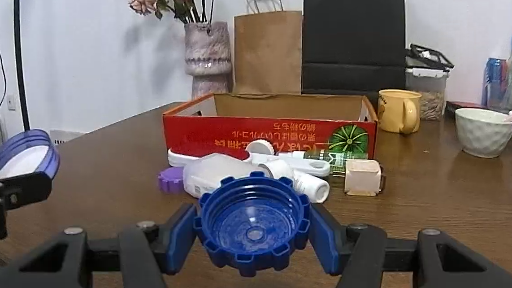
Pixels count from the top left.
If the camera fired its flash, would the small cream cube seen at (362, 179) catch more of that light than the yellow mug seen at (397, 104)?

Yes.

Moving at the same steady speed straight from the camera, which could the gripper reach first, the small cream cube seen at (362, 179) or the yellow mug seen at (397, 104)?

The small cream cube.

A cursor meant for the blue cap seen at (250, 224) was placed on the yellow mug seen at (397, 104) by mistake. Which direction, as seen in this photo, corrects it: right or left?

Left.

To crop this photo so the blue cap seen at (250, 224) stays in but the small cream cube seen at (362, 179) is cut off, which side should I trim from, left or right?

Right.

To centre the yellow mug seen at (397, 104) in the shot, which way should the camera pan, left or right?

Right.

